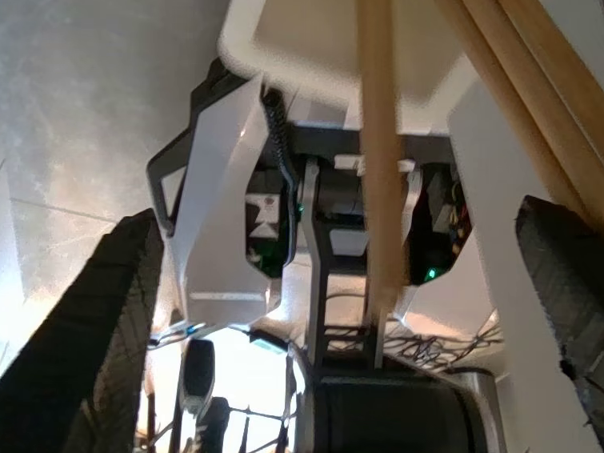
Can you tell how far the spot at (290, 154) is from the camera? Approximately 68.2 centimeters.
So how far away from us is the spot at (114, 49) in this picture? I'd estimate 85.1 centimeters.
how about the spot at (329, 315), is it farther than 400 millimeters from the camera yes
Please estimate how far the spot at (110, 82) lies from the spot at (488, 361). Somewhere around 129.0 centimeters.
